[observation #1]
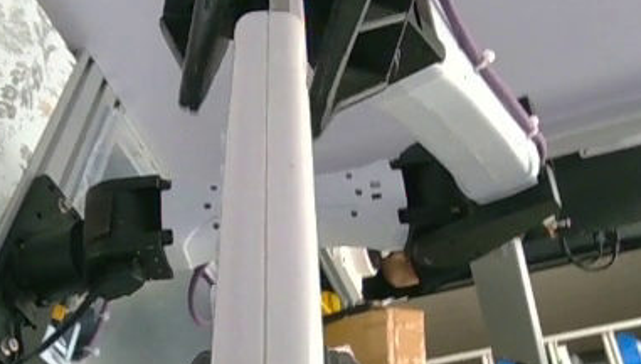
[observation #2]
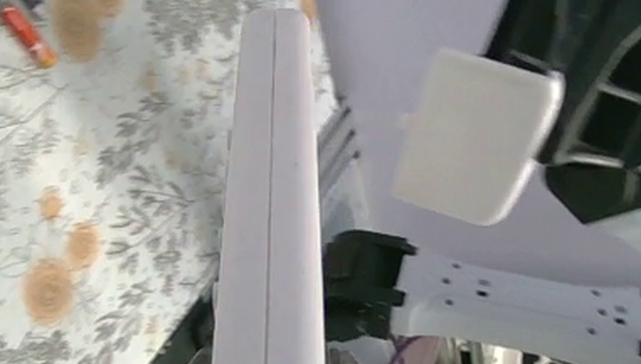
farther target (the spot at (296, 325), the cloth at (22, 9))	cloth at (22, 9)
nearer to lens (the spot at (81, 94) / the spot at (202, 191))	spot at (81, 94)
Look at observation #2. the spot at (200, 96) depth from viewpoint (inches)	24.0
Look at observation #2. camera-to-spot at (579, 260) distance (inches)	35.4
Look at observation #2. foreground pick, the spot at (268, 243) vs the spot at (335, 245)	spot at (268, 243)
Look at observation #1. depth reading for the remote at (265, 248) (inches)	4.5
